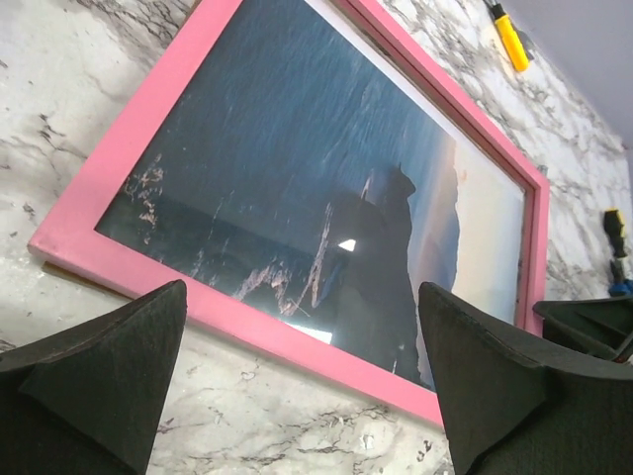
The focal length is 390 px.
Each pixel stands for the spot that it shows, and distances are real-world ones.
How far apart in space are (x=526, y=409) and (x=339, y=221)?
0.245 metres

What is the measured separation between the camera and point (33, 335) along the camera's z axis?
0.191 meters

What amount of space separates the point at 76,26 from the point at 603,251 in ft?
2.408

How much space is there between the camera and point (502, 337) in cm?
9.0

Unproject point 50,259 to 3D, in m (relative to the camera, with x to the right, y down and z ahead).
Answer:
(-0.135, 0.009, 0.193)

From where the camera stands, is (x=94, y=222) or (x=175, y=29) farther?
(x=175, y=29)

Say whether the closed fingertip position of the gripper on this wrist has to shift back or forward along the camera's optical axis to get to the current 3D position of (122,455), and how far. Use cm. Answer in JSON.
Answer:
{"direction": "back", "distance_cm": 4.9}

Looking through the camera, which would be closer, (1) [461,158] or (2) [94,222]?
(2) [94,222]

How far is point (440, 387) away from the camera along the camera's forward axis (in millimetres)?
123

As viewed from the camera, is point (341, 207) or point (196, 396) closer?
point (196, 396)

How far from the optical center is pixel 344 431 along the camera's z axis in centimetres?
28.2

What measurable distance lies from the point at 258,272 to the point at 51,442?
0.191 meters

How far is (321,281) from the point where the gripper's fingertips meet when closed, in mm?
142

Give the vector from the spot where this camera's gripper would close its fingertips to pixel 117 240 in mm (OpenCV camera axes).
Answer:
(-106, -20, 65)

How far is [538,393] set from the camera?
6.9cm

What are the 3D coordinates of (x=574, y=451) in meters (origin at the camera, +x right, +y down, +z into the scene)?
(0.042, 0.034, 0.063)

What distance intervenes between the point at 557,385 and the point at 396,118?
34.9 centimetres

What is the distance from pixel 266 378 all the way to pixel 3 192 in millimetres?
182

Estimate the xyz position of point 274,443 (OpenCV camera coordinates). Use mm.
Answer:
(-30, 131, 250)

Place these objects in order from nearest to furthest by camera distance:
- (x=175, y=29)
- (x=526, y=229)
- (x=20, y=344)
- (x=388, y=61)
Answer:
(x=20, y=344) < (x=175, y=29) < (x=388, y=61) < (x=526, y=229)

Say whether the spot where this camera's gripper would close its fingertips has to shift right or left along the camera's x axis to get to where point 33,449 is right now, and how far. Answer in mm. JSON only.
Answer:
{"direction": "left", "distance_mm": 46}

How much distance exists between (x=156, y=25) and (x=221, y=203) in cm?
13.0

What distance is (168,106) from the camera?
0.758 feet

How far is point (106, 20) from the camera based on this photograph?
243mm

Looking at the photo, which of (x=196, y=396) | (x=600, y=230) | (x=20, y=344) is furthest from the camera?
(x=600, y=230)

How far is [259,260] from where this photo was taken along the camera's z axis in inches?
10.47

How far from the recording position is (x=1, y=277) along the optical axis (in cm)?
18.9
